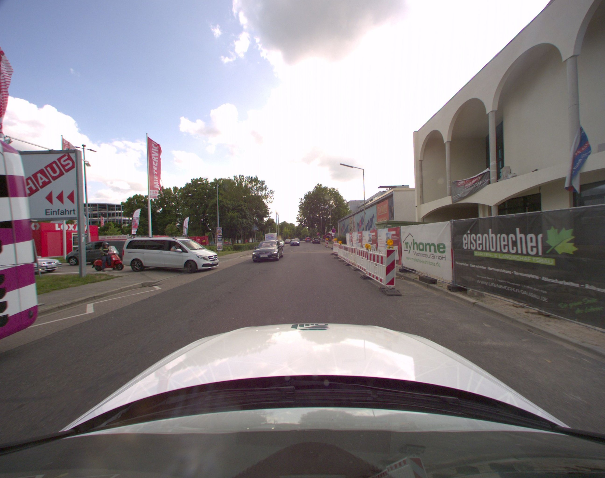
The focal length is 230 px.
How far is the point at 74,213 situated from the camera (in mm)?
22186

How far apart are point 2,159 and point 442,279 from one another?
9.80m

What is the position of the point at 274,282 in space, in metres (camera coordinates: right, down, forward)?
(-1.15, 1.58, 8.08)

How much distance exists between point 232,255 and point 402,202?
21.1 meters

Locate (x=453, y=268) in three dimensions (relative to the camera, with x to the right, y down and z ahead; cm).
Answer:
(421, 88, 648)

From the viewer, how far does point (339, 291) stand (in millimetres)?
6586

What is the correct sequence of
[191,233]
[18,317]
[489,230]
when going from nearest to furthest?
[18,317]
[489,230]
[191,233]

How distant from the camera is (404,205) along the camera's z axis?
2801cm

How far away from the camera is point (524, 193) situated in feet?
44.1

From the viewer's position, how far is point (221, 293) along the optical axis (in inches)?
261

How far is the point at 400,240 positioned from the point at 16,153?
10.9 meters

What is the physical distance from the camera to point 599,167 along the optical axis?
875cm

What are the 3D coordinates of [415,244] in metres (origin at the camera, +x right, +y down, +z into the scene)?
(4.14, 0.27, 8.63)

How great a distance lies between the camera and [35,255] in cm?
358

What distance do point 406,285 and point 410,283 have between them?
1.61 ft

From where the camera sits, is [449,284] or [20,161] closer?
[20,161]

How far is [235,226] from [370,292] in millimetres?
46003

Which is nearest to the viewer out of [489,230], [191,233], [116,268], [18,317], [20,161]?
[18,317]

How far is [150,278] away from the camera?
10.7 m

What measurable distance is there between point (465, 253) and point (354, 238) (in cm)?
1349

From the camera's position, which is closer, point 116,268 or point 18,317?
point 18,317

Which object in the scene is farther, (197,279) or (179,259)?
(179,259)

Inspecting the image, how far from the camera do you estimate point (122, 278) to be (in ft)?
33.8
